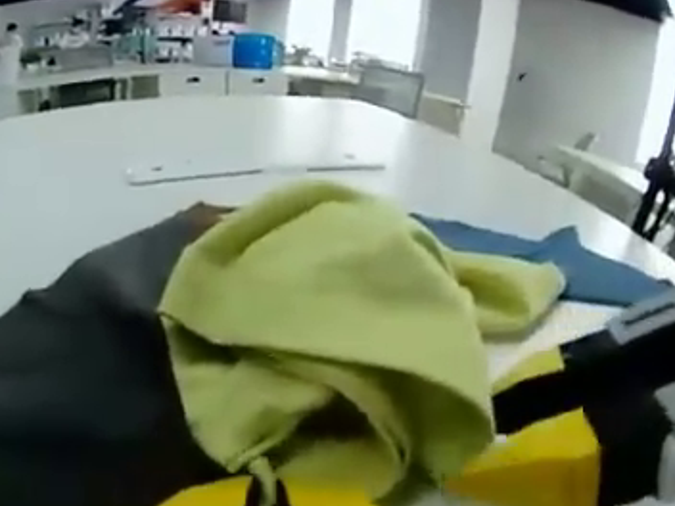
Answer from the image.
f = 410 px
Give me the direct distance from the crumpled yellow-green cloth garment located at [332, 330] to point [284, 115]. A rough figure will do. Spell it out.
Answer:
Sixty-seven centimetres
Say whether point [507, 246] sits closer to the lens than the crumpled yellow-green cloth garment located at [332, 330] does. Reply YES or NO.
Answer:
NO
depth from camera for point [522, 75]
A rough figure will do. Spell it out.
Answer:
Four hundred fifty centimetres
